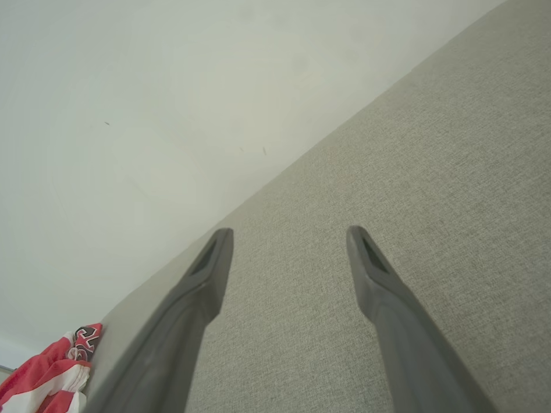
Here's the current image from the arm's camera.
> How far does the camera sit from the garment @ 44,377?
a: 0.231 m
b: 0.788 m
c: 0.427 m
c
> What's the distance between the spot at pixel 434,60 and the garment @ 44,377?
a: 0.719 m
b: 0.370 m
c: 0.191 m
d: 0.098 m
a
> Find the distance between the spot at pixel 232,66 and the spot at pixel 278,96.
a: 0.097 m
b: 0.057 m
a
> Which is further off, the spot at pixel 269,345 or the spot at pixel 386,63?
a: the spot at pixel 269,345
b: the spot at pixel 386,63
b
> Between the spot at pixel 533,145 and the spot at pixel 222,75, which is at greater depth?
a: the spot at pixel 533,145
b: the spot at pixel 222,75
b
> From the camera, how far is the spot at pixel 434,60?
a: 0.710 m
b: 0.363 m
b
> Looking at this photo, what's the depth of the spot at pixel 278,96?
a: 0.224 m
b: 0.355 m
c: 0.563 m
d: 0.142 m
c
